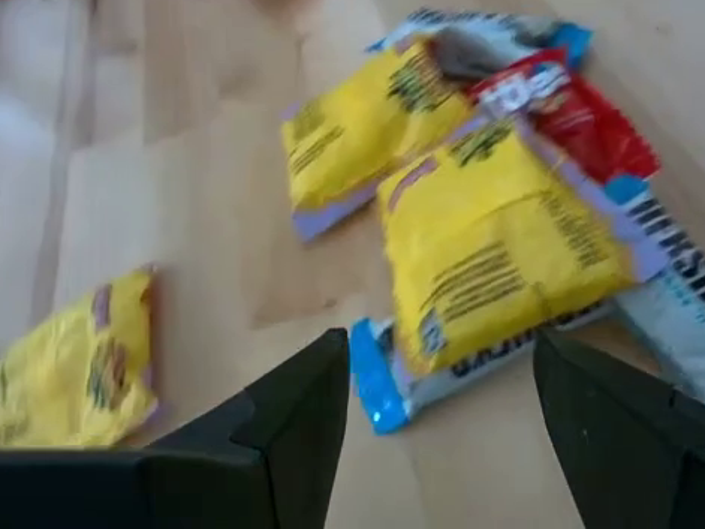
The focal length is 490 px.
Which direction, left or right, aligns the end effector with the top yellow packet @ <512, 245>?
Going by the photo, right.
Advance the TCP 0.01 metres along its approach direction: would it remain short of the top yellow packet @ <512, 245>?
Yes
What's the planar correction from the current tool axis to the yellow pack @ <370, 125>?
Move the gripper 0.8 inches left and 1.7 inches up.
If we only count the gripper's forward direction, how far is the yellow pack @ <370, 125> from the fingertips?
About 3.3 inches, forward only.
